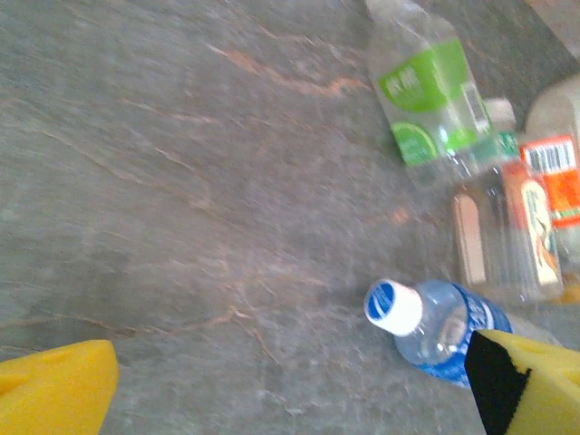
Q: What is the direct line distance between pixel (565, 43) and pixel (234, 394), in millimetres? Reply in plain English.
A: Straight-line distance, pixel (565, 43) to pixel (234, 394): 562 mm.
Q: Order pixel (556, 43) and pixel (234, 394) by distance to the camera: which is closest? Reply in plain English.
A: Checking pixel (556, 43) against pixel (234, 394), the one with less depth is pixel (234, 394).
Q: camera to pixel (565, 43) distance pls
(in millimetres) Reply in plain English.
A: The distance between the lens and pixel (565, 43) is 452 mm.
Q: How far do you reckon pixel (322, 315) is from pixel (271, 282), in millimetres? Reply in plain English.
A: Taking depth into account, pixel (322, 315) and pixel (271, 282) are 44 mm apart.
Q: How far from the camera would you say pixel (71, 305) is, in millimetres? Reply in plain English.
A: The scene depth at pixel (71, 305) is 176 mm.
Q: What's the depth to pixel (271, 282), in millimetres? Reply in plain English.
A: From where the picture was taken, pixel (271, 282) is about 226 mm away.
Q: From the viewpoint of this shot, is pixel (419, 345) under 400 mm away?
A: Yep.
